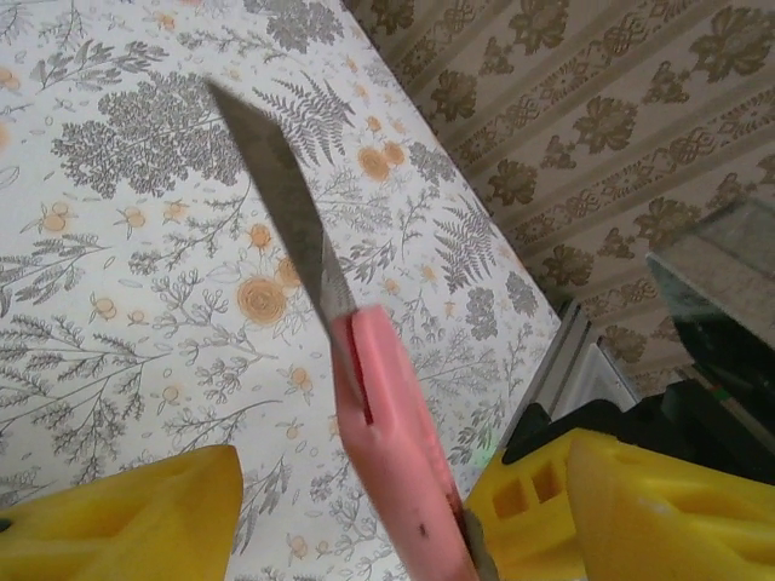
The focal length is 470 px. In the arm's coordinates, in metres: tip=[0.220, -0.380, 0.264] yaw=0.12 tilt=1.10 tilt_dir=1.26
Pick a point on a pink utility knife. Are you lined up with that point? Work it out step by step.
Pink utility knife: pixel (394, 459)
Where the gripper would land if it went straight down: (400, 463)
Error right in the picture: about -0.009 m
Error up in the picture: about -0.001 m
Picture right, in the arm's axes = (cos(yaw), sin(yaw)) = (cos(0.12), sin(0.12)) = (0.993, 0.120)
Picture up, in the arm's axes = (-sin(yaw), cos(yaw)) = (-0.120, 0.993)
Move = error right * picture right + error up * picture up = -0.009 * (0.993, 0.120) + (-0.001) * (-0.120, 0.993) = (-0.009, -0.002) m
Target = tip + move = (0.220, -0.380) + (-0.009, -0.002) = (0.211, -0.382) m
Length of the move = sqrt((-0.009)^2 + (-0.002)^2) = 0.009 m
Lined up (within 0.02 m)? 0.009 < 0.02, so yes
